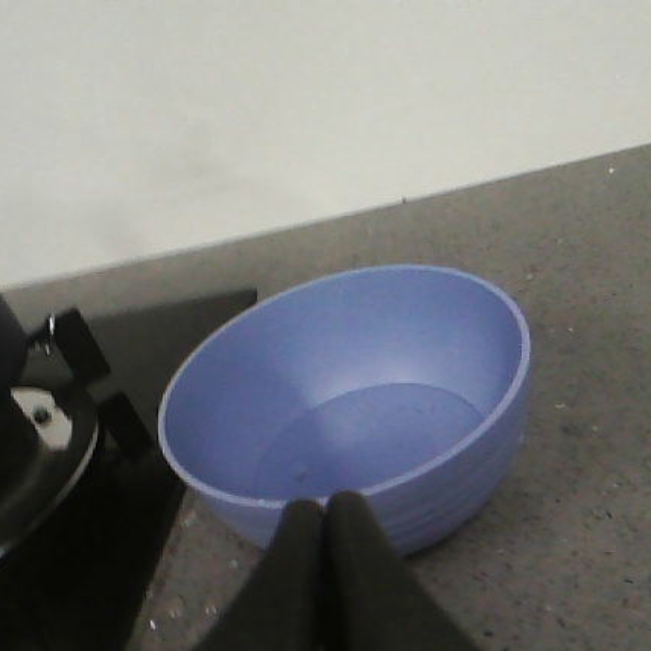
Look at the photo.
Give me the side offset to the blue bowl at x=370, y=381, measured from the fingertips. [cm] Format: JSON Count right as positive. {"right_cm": 2.3}
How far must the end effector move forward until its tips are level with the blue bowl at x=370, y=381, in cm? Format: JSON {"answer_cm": 23.6}
